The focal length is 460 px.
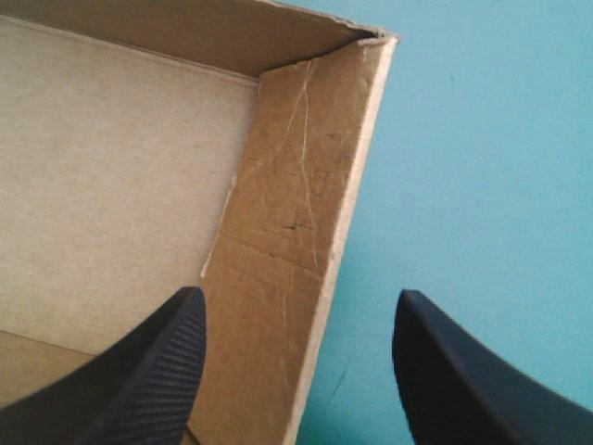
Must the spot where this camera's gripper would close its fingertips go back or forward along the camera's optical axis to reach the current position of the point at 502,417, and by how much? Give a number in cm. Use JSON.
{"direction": "back", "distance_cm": 5.5}

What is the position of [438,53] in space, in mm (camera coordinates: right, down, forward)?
(87, -90, 281)

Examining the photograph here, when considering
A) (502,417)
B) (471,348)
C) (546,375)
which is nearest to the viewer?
(502,417)

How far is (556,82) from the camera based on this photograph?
27.9 cm

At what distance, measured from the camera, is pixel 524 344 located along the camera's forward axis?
0.264 meters

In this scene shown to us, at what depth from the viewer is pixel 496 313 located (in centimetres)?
26.6

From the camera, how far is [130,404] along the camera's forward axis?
0.234 feet

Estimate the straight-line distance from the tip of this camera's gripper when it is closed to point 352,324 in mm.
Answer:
151

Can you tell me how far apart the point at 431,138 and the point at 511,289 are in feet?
0.326

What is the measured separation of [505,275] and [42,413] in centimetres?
25.7

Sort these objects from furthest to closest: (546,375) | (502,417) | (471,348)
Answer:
(546,375) → (471,348) → (502,417)

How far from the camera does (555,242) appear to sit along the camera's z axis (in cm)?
26.9

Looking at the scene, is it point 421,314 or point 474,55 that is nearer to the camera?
point 421,314

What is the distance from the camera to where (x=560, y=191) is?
10.72 inches

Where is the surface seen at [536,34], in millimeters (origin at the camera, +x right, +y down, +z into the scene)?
(147, -101, 282)

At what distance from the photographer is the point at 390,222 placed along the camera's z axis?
0.271 m

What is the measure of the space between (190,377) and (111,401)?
0.040 metres

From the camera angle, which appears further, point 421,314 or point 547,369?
point 547,369

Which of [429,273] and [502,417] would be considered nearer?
[502,417]

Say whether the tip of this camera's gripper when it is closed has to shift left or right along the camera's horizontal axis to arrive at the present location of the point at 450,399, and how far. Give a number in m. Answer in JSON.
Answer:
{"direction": "right", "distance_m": 0.027}

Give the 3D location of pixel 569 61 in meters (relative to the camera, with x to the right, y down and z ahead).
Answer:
(0.166, -0.084, 0.280)

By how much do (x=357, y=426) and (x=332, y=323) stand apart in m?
0.058

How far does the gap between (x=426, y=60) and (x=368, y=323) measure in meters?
0.161

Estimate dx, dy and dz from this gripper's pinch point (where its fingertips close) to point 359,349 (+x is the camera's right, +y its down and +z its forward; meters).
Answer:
(0.036, 0.053, 0.141)

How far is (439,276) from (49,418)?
0.236 m

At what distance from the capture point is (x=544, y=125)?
0.906ft

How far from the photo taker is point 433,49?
0.922ft
